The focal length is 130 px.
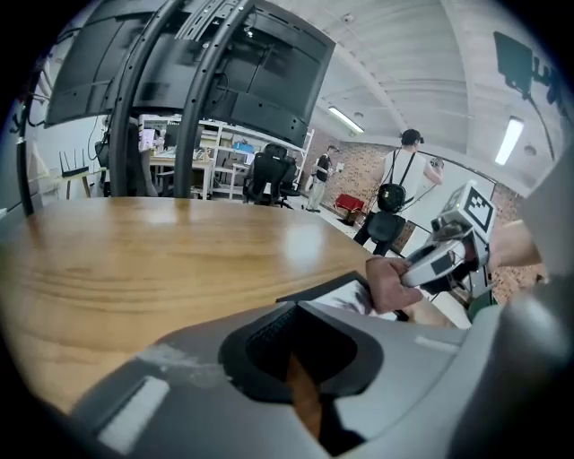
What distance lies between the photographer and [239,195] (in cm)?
301.5

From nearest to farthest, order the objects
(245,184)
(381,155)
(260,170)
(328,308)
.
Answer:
(328,308) < (260,170) < (245,184) < (381,155)

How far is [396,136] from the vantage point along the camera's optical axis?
2.577m

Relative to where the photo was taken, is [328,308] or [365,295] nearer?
[328,308]

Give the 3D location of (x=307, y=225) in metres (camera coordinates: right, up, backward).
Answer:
(0.048, 0.021, -0.386)

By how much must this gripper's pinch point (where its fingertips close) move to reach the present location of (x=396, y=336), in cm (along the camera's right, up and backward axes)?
(3.9, 0.7, 6.8)

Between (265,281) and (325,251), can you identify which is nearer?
(265,281)

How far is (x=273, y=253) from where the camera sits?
0.222 m

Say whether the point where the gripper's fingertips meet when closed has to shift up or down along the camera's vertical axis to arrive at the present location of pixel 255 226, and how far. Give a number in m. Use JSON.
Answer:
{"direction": "up", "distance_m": 0.068}

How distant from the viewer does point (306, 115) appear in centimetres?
49.1

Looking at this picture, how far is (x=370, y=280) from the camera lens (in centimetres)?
16.7

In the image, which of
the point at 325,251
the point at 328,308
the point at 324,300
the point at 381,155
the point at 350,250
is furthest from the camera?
the point at 381,155

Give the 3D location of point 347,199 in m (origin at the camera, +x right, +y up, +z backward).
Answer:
(1.575, 0.927, -3.519)

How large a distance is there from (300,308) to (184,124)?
45.9 cm

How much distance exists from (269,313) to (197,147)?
8.391 ft

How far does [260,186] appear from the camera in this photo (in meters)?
1.835

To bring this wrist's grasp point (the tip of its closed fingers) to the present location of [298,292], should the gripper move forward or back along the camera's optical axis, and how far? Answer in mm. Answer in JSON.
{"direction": "forward", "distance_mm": 36}

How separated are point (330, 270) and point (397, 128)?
4059 mm

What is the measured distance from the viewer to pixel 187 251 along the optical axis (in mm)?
162

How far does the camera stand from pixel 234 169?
238.9cm

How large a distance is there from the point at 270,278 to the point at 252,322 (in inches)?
3.92

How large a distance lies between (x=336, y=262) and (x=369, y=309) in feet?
0.365

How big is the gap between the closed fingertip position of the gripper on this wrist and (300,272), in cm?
8.7

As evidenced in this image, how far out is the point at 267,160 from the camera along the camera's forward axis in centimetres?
163.6

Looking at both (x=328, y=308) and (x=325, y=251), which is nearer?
(x=328, y=308)

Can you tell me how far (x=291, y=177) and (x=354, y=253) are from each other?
286.0cm

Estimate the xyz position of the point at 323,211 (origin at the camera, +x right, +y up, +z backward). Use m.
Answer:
(1.019, 0.678, -4.102)
